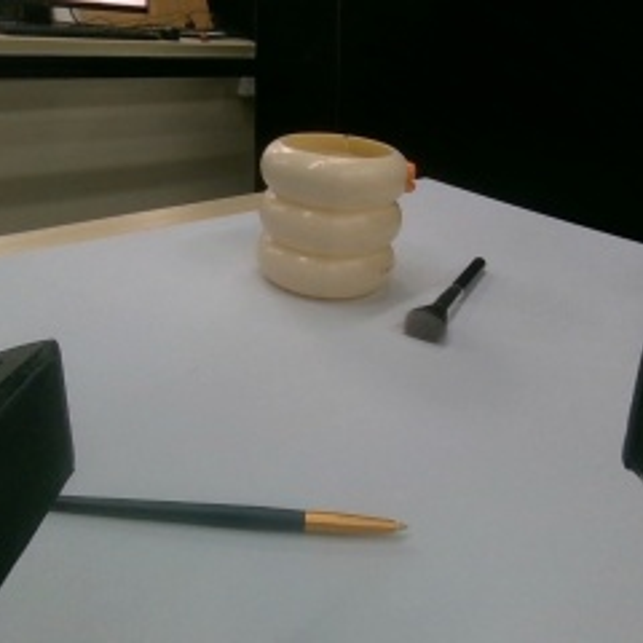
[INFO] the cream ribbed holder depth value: 36.4 centimetres.
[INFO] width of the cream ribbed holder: 9.5 centimetres.
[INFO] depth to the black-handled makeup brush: 36.8 centimetres.
